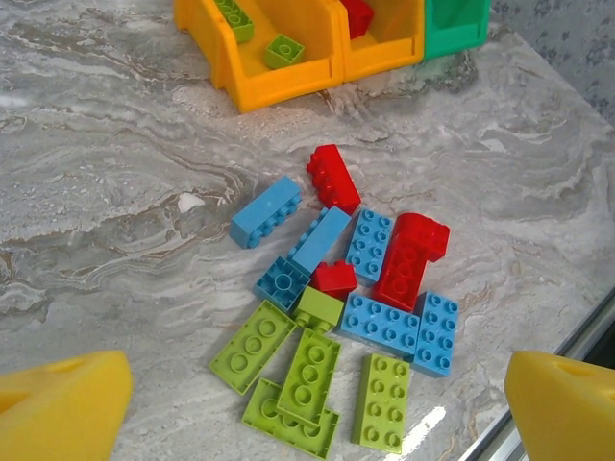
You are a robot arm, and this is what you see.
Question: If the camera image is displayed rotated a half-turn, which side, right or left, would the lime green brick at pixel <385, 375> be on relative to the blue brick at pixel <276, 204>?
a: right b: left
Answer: b

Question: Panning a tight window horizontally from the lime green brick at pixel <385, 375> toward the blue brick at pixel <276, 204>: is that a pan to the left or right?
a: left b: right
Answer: a

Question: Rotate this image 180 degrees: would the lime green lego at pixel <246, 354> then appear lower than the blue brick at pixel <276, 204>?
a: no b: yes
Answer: a

